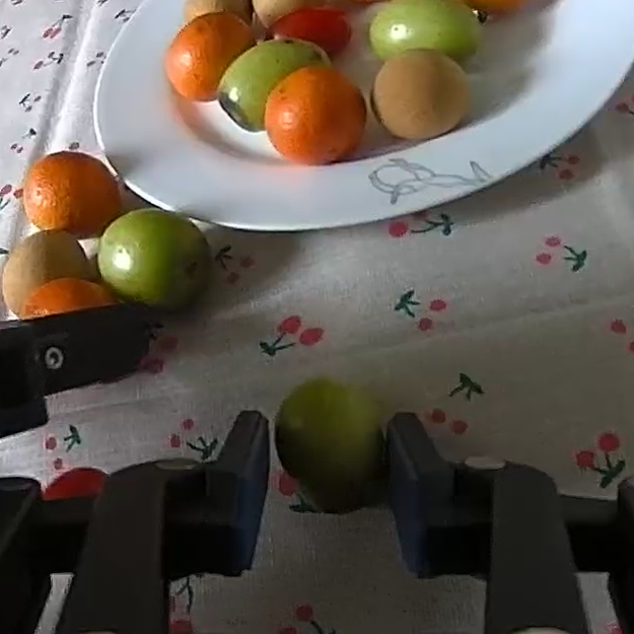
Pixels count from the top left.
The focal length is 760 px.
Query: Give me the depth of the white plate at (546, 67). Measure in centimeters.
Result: 22.2 centimeters
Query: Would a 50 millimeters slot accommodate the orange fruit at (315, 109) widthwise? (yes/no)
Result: yes
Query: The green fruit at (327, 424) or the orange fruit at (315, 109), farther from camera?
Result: the orange fruit
